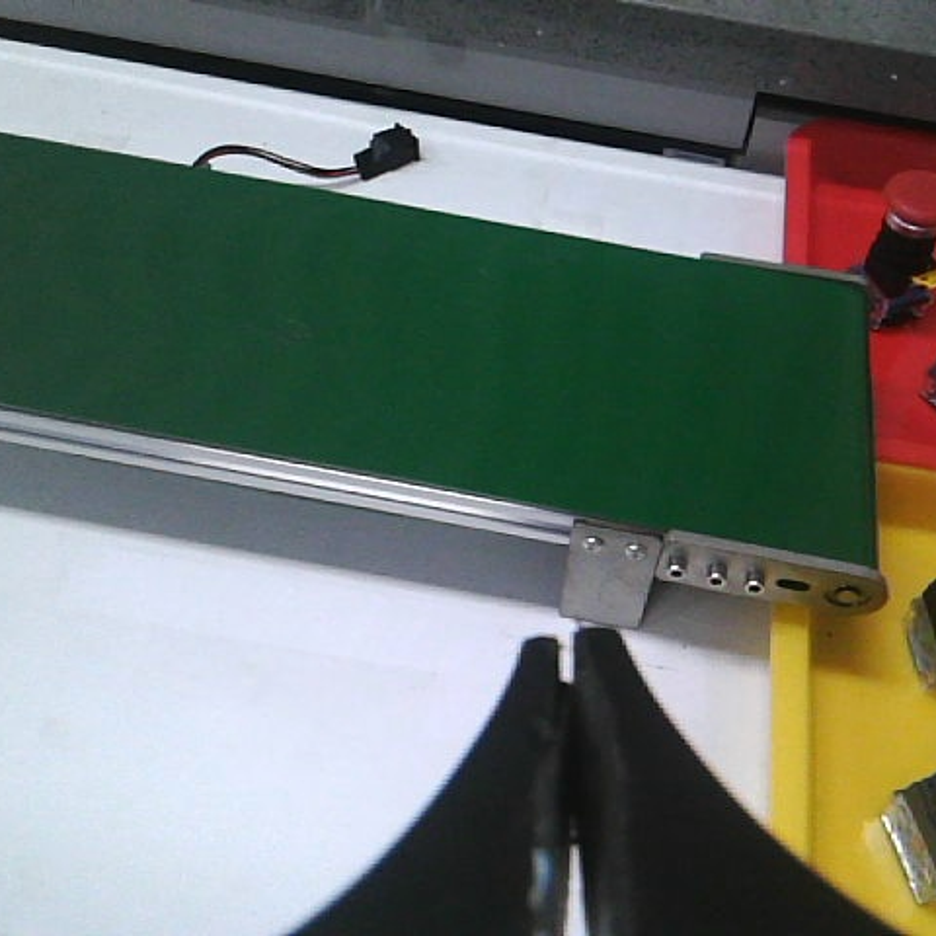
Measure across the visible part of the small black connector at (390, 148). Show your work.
Real size: about 3.8 cm
Endpoints: (356, 163), (415, 138)
Size in pixels = sqrt((415 - 356)^2 + (163 - 138)^2) = 64 px
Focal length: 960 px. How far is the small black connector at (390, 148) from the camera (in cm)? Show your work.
Depth = focal length * real size / size in pixels = 960 * 3.8 / 64 = 57.0 cm
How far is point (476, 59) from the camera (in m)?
0.573
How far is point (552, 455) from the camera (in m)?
0.359
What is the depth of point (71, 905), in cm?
31.6
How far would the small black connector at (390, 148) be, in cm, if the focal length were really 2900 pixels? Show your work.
Depth = focal length * real size / size in pixels = 2900 * 3.8 / 64 = 172.2 cm
